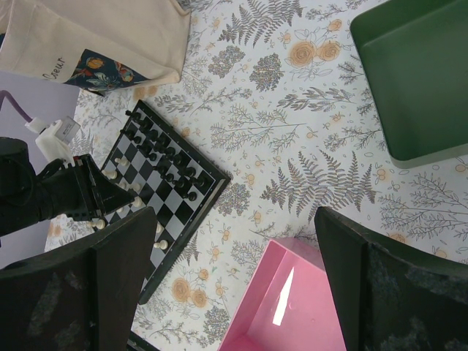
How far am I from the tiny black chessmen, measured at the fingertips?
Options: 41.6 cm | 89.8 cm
41.6 cm
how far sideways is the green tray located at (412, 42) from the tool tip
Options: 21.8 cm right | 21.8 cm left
21.8 cm right
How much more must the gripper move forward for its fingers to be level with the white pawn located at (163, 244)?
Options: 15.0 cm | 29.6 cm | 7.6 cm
15.0 cm
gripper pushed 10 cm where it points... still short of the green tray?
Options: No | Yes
Yes
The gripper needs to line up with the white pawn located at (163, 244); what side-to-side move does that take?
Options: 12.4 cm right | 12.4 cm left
12.4 cm left
